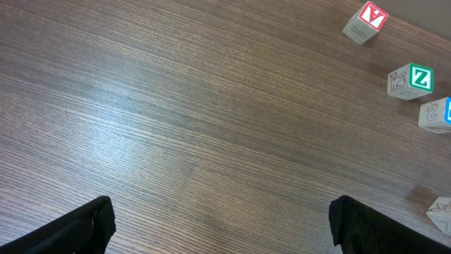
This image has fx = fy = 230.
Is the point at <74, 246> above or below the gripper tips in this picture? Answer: The point at <74, 246> appears below the gripper tips in the picture.
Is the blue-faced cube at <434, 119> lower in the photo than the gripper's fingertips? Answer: No.
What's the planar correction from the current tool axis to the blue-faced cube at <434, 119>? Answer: Go 238mm right and 34mm down.
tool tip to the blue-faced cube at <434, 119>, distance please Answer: The blue-faced cube at <434, 119> is 293mm away.
